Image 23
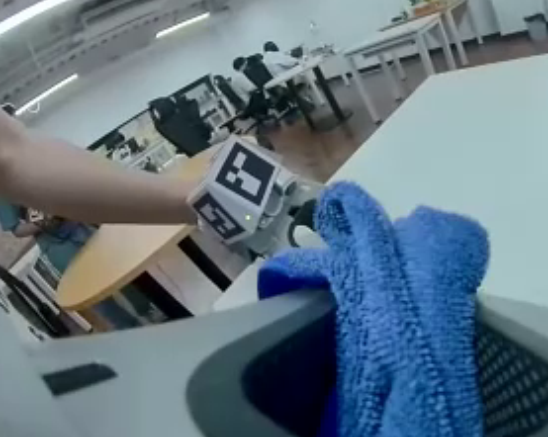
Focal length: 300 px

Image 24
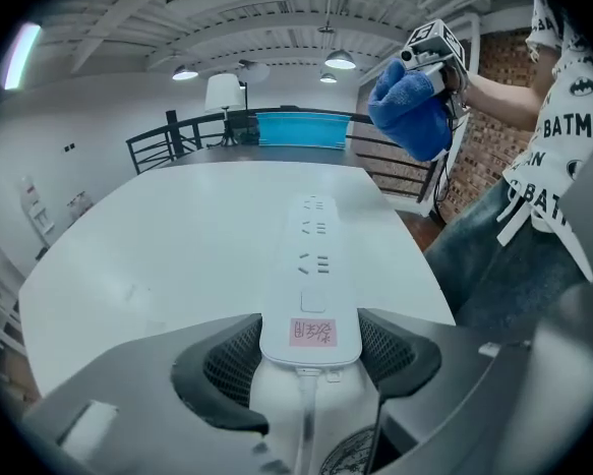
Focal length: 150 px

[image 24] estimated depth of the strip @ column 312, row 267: 0.12 m
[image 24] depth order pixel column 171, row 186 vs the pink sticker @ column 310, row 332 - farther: pixel column 171, row 186
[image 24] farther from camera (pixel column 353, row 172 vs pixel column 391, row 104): pixel column 353, row 172
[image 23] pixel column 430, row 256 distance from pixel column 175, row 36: 6.73 m
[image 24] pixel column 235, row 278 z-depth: 0.14 m
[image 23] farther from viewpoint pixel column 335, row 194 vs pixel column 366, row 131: pixel column 366, row 131
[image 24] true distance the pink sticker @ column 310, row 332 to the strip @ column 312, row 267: 0.05 m
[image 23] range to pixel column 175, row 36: 5.46 m
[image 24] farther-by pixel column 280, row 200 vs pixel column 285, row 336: 0.16 m
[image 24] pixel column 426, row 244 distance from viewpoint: 1.20 m
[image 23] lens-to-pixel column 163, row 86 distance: 5.68 m
